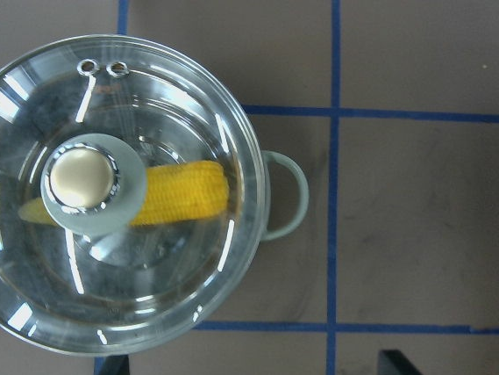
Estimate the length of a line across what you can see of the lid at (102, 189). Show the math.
Actual size: about 23.5 cm
Edge pixels: (102, 36), (102, 354)
Size in the image = 354 - 36 = 318 px
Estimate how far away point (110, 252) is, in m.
0.38
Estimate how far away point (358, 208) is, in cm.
44.0
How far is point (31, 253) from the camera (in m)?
0.34
